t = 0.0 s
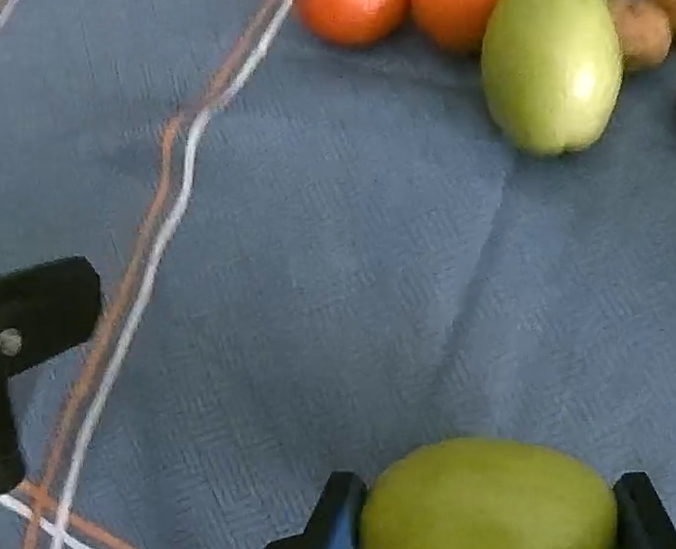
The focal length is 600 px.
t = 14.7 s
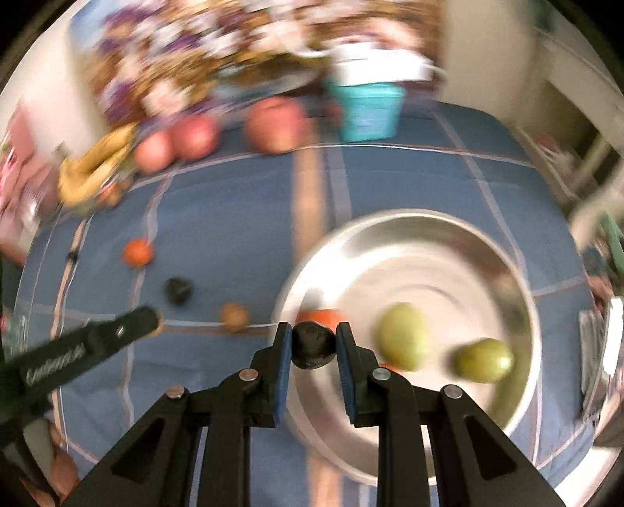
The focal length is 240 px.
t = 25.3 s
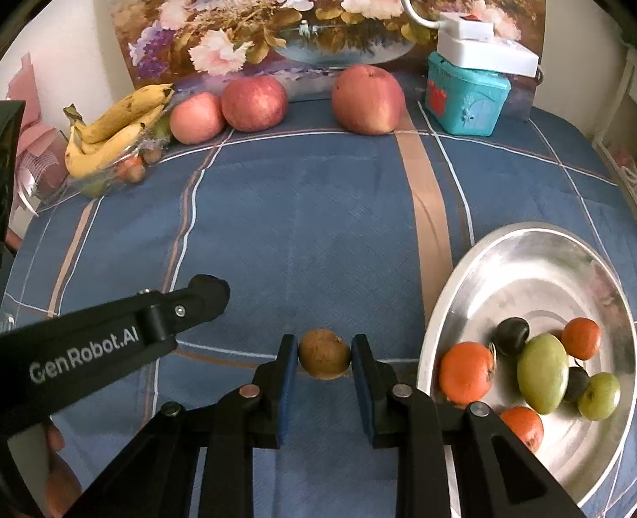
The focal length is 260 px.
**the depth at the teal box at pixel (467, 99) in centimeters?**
19.9

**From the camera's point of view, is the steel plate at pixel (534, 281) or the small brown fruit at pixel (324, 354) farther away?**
steel plate

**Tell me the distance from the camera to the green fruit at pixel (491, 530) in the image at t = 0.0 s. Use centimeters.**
9.2

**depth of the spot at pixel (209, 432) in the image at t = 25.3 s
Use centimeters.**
6.0

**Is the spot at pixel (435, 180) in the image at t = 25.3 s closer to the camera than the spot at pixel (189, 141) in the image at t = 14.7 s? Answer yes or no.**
Yes.

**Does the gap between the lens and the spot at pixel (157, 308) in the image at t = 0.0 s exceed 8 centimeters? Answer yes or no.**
Yes.

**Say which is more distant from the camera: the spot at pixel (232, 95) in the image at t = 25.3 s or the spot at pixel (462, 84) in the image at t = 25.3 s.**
spot at pixel (232, 95) in the image at t = 25.3 s

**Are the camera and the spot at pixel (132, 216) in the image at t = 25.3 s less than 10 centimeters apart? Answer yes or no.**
No.

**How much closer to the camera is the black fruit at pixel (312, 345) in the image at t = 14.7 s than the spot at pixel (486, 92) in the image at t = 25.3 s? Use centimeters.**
6.6

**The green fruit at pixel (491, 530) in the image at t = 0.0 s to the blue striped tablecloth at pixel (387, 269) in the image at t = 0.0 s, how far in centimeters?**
8.3

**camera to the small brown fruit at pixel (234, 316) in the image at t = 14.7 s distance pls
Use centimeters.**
18.7

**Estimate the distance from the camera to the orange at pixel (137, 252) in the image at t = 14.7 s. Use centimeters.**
21.9

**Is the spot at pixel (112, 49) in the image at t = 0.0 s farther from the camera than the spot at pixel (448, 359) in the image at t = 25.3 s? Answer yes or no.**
Yes.

